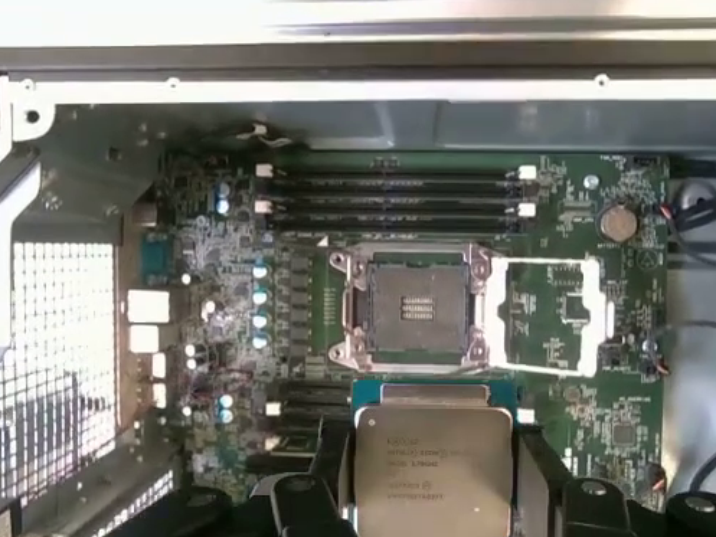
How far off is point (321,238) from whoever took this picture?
I'd say 13.3 inches.
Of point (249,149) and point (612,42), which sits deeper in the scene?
Point (249,149), by depth.
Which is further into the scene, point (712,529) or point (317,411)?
The more distant is point (317,411).
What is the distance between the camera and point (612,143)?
It's 11.8 inches away.
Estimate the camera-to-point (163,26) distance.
7.4 inches or so.
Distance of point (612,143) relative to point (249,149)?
Close to 8.0 inches.
